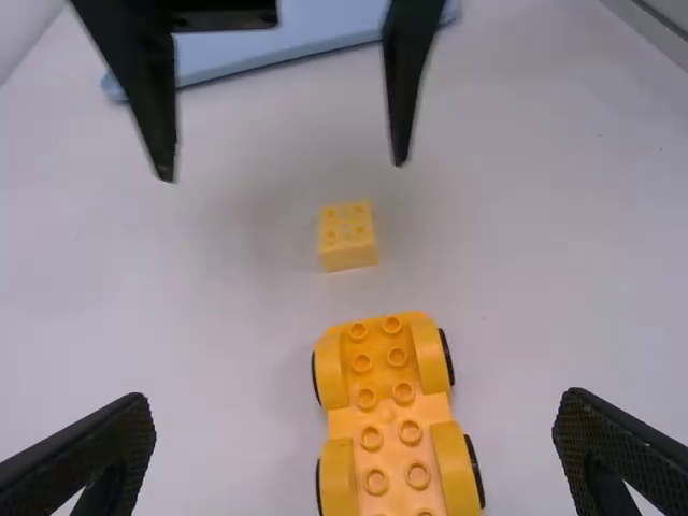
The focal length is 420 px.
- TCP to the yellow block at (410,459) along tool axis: 1.6 inches
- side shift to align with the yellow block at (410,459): Right: 0.8 inches
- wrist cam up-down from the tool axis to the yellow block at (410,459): Down: 2.6 inches
